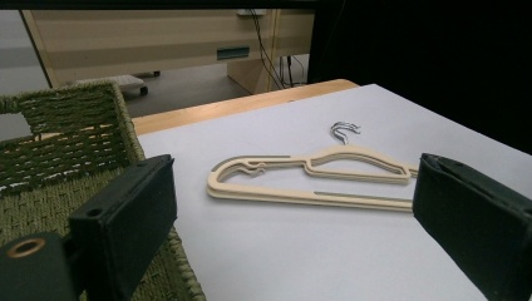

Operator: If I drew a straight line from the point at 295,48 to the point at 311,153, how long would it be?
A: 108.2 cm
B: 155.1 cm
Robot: B
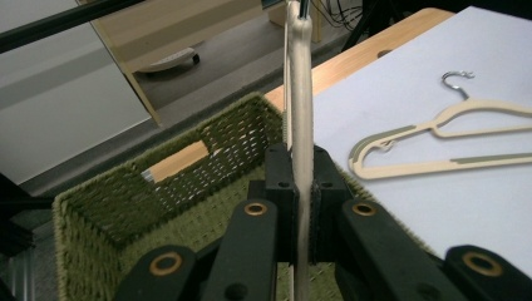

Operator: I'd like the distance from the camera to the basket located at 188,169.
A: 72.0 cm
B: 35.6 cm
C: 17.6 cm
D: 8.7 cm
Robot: B
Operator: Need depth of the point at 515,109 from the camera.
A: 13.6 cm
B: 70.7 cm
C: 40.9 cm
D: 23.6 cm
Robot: C
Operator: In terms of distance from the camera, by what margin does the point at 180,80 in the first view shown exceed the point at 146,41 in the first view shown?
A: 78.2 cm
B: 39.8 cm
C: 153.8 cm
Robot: A
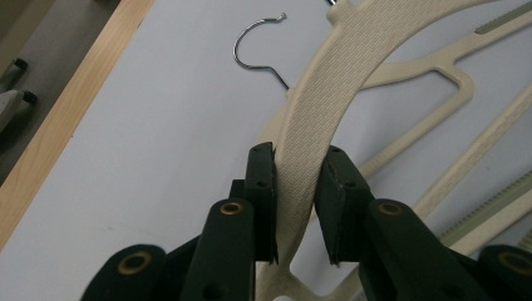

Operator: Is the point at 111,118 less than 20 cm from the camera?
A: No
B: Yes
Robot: A
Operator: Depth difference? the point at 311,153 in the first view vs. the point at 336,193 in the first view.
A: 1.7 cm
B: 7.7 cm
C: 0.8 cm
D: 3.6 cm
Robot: B
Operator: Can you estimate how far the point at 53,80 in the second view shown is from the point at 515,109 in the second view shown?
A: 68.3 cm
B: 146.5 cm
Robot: B
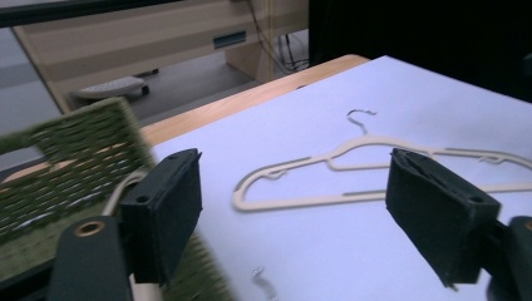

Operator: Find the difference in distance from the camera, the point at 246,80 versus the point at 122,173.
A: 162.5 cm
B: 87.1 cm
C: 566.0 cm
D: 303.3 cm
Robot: A
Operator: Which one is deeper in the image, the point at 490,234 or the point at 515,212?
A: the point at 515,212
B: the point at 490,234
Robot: A
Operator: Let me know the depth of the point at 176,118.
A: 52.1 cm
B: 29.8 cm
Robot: A
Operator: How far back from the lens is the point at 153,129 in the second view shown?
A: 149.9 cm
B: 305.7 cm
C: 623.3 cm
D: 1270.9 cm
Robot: A
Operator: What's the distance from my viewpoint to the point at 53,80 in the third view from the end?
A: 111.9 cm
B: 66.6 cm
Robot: A
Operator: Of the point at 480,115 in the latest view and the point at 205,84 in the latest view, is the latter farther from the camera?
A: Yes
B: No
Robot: A
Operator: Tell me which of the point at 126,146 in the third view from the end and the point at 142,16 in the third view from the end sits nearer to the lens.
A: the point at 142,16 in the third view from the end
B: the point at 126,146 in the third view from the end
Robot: A
